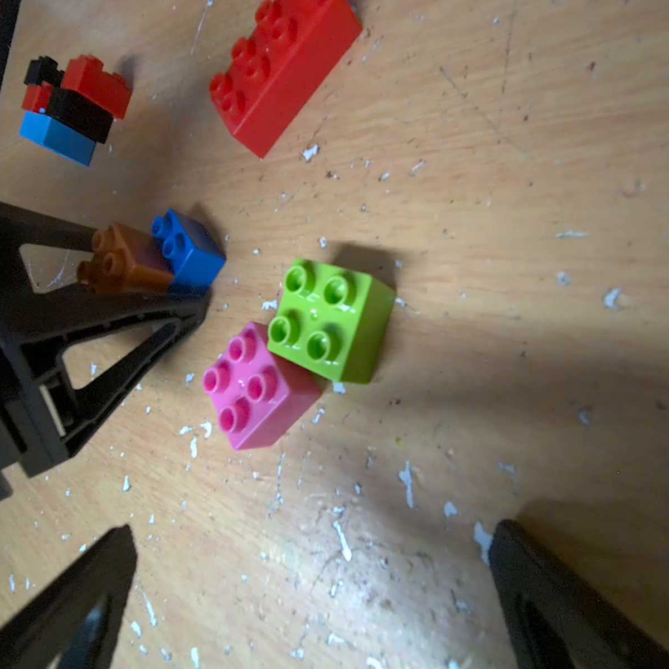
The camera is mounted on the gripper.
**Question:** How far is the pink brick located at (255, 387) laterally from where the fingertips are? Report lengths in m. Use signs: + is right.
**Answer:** -0.016

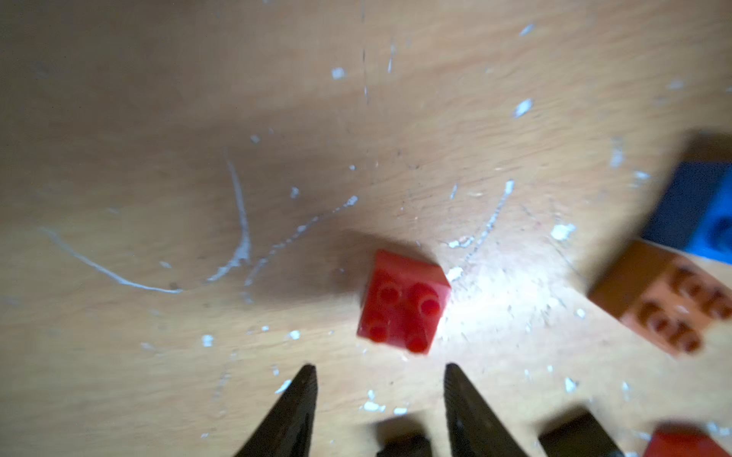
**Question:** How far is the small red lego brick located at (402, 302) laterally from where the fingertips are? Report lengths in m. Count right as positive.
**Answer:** 0.011

